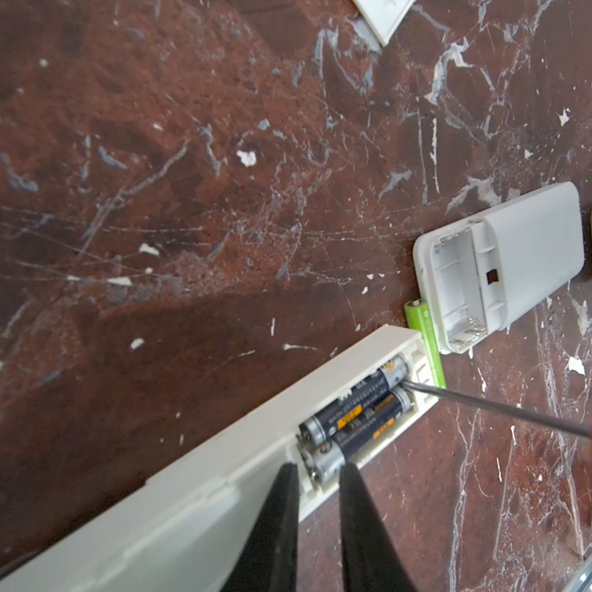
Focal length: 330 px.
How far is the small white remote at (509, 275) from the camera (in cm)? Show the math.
True size ≈ 5.5 cm
Endpoints: (484, 210), (524, 314)
Size in pixels = √((524 − 484)² + (314 − 210)²) = 111 px
Distance from the camera = focal length × true size / size in pixels = 330 × 5.5 / 111 = 16.4 cm
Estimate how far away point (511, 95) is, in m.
0.184
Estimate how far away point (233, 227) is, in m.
0.109
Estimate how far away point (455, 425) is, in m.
0.172
